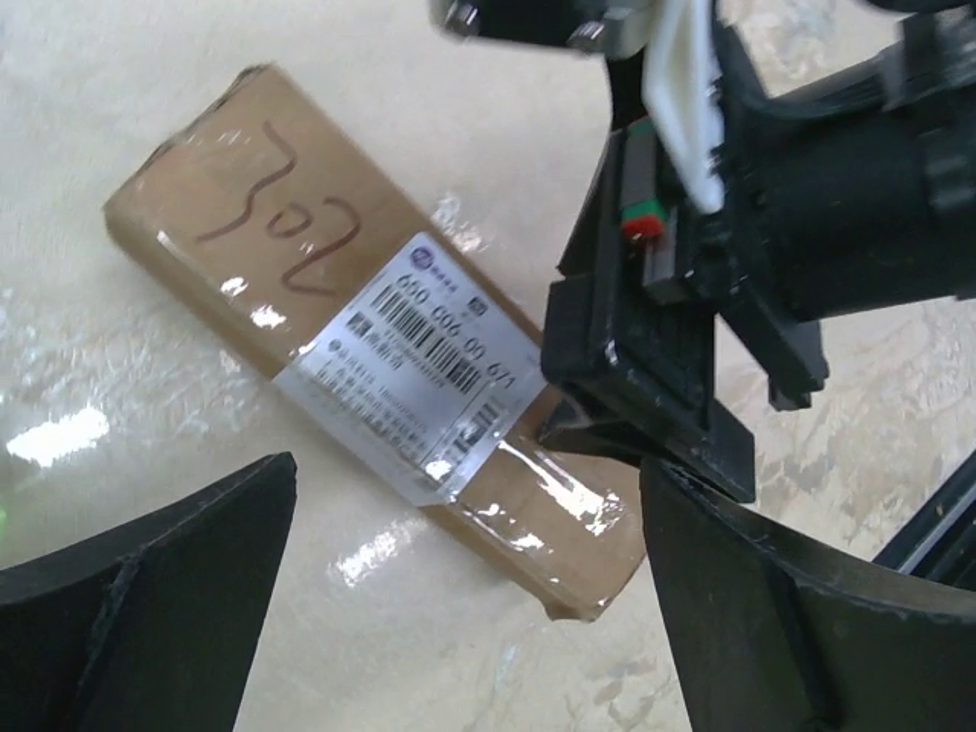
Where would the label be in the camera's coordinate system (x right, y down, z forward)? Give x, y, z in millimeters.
[-27, 1, 215]
